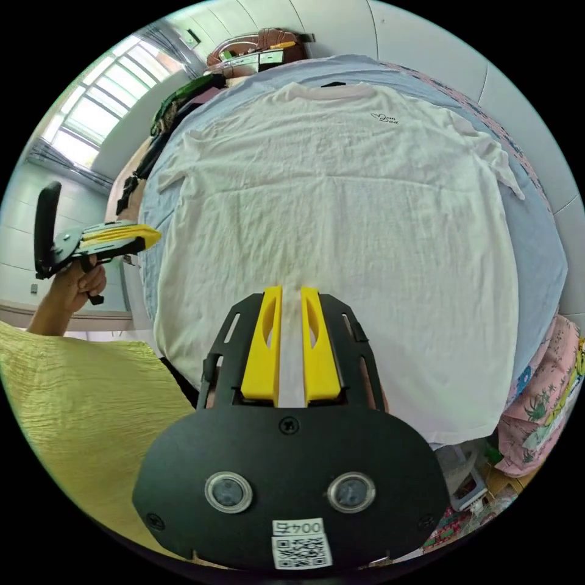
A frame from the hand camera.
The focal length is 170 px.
### Is the surface at [164, 219] at a shallower depth than the surface at [419, 206]? Yes or no?
No.

### Is the surface at [304, 160] at a shallower depth than the surface at [400, 182]? Yes or no?
No.

### camera to the surface at [379, 155] distance pls
Use a full sentence.
The z-distance from the camera to the surface at [379, 155] is 7.4 inches.

### How far does the camera sit from the surface at [381, 179]? Use a full sentence.
The camera is separated from the surface at [381, 179] by 7.3 inches.

### Camera distance of the surface at [330, 278]? Use a full sentence.
From where the picture was taken, the surface at [330, 278] is about 7.8 inches away.

### Measure how far the surface at [304, 160] and the surface at [379, 155] are from each other. Use a full sentence.
The actual distance between the surface at [304, 160] and the surface at [379, 155] is close to 4.8 inches.

